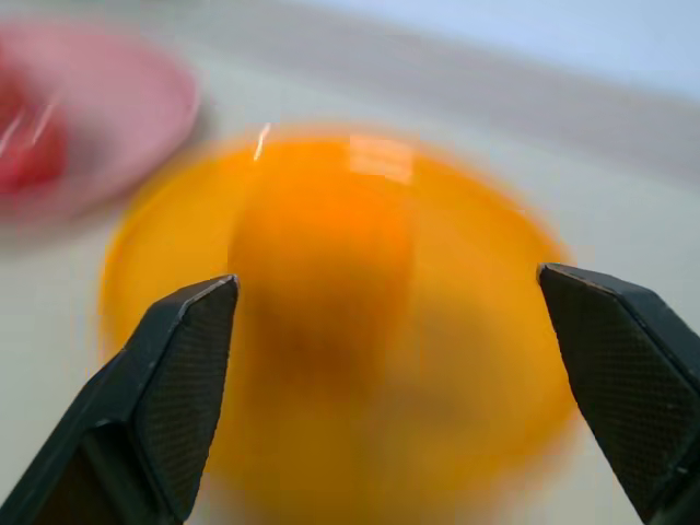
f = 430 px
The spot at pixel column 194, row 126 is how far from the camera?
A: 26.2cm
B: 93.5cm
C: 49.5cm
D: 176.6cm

A

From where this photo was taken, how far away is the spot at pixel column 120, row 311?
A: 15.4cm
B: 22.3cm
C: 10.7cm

A

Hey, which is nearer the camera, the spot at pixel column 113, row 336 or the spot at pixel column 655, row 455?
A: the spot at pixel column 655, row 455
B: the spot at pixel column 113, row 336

A

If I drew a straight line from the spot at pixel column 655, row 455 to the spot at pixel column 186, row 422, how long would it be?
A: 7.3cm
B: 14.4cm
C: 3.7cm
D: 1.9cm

A

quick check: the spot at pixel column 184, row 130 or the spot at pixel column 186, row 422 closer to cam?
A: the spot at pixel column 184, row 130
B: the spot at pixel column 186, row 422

B

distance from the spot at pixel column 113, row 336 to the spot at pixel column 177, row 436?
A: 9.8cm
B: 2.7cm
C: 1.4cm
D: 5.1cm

A

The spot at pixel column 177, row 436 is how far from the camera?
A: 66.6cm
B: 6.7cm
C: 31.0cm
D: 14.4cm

B

